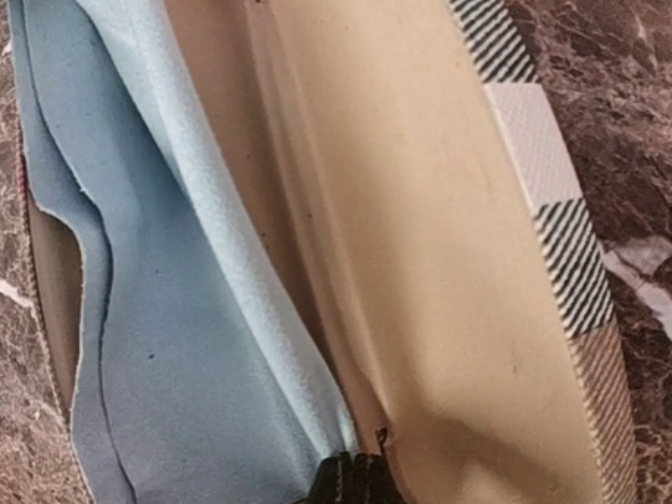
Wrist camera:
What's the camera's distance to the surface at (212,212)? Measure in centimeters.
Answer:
~8.5 cm.
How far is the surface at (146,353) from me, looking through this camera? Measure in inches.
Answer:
~3.6 in.
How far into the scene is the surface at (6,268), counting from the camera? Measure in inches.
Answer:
~6.2 in.
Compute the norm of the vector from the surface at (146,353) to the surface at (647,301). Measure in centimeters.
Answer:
~10.4 cm.
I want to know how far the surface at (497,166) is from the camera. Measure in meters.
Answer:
~0.061 m.
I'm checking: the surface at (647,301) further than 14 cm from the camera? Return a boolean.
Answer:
False
